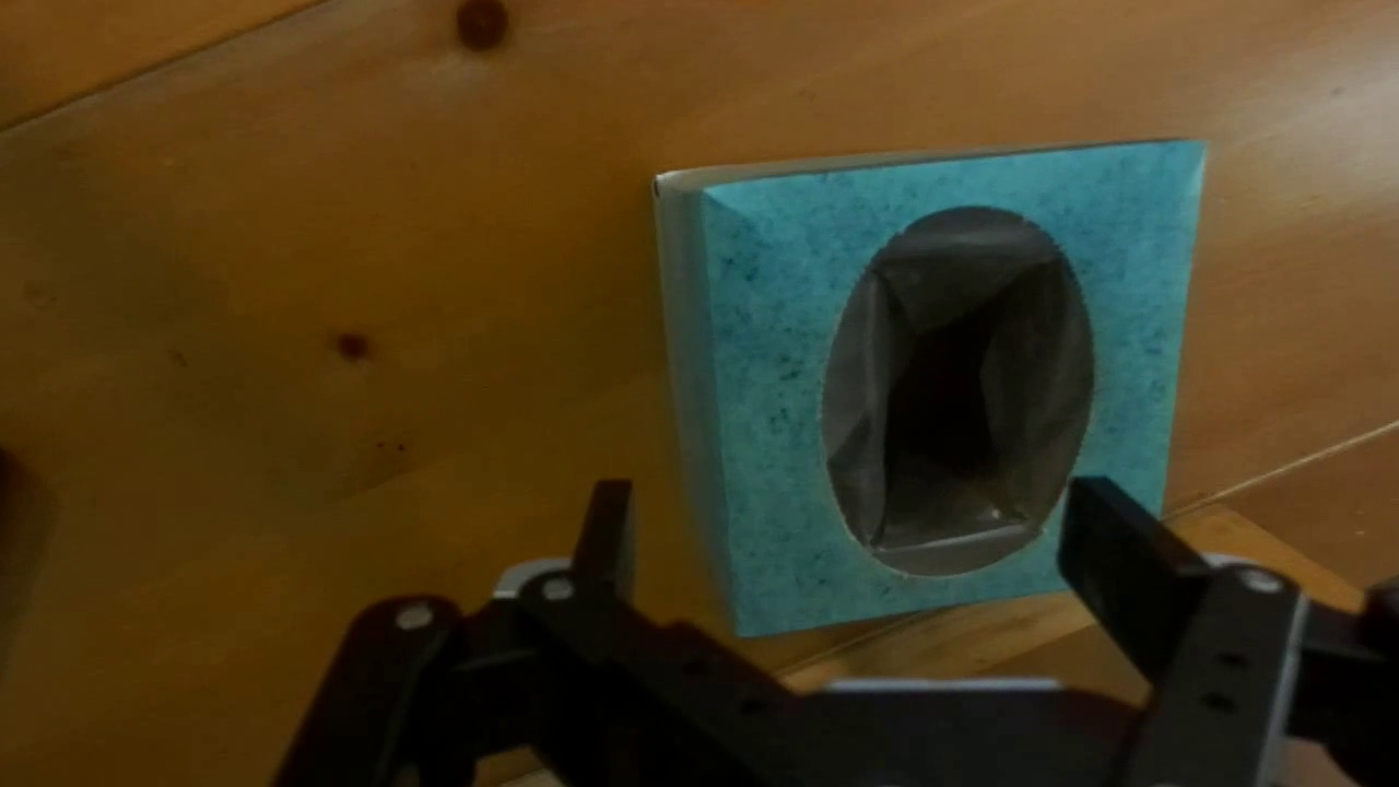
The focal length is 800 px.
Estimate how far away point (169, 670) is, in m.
0.33
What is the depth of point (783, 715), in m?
0.08
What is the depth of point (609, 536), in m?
0.13
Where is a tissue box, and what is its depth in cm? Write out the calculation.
Position in the image: (925, 302)
Edge pixels: (927, 155), (963, 602)
Size in pixels = sqrt((963 - 927)**2 + (602 - 155)**2) = 448 px
Actual size ~ 11.4 cm
Distance = focal length * actual size / size in pixels = 800 * 11.4 / 448 = 20.4 cm
